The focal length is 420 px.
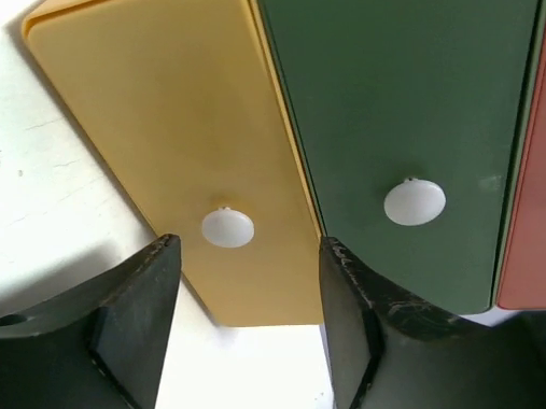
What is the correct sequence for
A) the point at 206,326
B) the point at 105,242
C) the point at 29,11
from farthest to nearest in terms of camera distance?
the point at 206,326, the point at 105,242, the point at 29,11

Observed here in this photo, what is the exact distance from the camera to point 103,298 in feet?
0.286

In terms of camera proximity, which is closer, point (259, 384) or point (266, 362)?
point (259, 384)

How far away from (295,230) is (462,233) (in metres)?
0.067

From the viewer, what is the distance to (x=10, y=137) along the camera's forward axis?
11.9cm

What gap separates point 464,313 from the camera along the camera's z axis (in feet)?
0.714

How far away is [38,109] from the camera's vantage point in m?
0.130

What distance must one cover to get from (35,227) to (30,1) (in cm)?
7.3

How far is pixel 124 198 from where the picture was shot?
0.171 m

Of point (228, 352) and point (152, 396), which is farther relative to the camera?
point (228, 352)

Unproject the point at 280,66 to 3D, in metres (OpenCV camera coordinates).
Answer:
(0.002, -0.041, 0.126)

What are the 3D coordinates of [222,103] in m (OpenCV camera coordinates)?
(-0.016, -0.032, 0.134)

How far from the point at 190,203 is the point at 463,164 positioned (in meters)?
0.103

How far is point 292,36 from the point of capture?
0.388 ft

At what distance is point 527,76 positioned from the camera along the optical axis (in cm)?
12.2

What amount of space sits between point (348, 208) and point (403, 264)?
0.045 meters

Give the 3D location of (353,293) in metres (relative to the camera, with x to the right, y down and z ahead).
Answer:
(0.017, 0.019, 0.092)

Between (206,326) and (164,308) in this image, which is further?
(206,326)

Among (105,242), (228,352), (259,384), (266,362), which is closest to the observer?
(105,242)

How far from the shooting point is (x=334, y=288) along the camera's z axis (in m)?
0.109

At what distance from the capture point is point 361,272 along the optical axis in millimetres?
106

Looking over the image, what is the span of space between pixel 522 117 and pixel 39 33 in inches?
5.84

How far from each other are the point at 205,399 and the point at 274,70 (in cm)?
17.4
